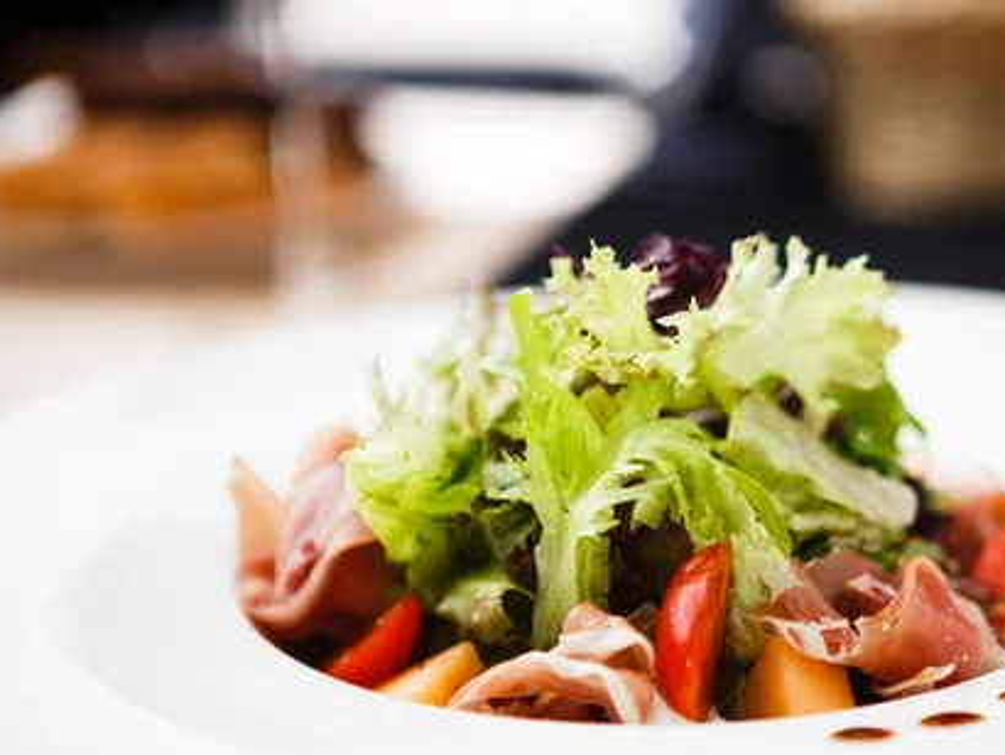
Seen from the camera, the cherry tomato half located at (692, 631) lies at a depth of 0.473m.
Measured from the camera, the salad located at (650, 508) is 0.490m away.
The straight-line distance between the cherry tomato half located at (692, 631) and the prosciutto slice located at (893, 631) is 0.038m.
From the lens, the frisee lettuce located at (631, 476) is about 0.498m away.
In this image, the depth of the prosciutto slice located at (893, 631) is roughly 0.483m.
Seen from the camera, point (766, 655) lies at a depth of 0.482m.
